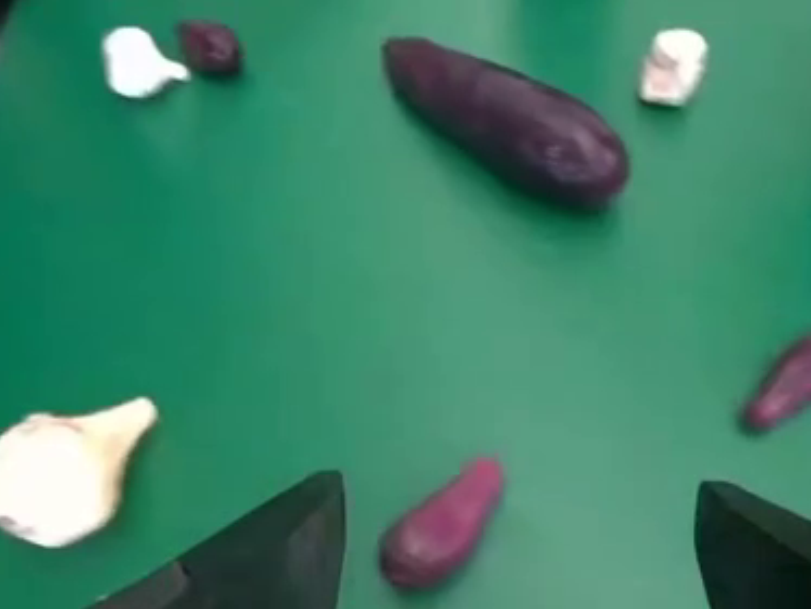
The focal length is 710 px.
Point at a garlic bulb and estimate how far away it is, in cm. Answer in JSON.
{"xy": [48, 473], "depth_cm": 23.3}
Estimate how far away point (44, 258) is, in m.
0.330
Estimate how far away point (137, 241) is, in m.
0.332
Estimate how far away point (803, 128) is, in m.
0.341
